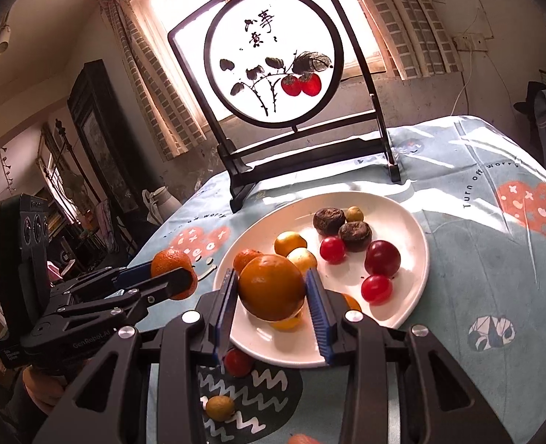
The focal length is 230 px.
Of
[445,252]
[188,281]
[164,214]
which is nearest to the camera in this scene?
[188,281]

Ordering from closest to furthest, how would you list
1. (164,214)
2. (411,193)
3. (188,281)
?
(188,281) → (411,193) → (164,214)

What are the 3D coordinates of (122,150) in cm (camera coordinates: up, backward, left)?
(49.8, -128.0, 106.6)

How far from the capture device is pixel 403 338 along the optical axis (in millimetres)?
67

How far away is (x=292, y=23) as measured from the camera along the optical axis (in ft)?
0.89

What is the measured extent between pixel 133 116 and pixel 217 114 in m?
0.74

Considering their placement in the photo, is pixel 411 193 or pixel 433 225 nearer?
pixel 433 225

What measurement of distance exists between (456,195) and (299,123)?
310mm

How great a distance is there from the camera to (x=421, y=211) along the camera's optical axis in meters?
0.26

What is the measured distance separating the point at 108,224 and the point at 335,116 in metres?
1.91

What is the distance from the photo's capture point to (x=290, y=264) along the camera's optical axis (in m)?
0.12

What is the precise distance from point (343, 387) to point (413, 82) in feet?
3.52

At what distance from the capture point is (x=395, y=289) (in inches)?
7.58

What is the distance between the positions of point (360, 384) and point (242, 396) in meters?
0.19

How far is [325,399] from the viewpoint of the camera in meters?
0.14

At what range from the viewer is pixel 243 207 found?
49.8 cm

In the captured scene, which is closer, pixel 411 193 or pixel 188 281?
pixel 188 281

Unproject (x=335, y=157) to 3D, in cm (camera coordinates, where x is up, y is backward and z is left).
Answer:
(13.0, -43.1, -12.7)

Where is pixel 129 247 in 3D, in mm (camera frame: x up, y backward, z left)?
(-242, -1767, 1329)

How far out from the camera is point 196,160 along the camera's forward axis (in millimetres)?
1328

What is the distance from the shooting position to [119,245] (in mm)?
1649

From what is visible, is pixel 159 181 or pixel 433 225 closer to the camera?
pixel 433 225

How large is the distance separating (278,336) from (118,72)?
1.80 meters
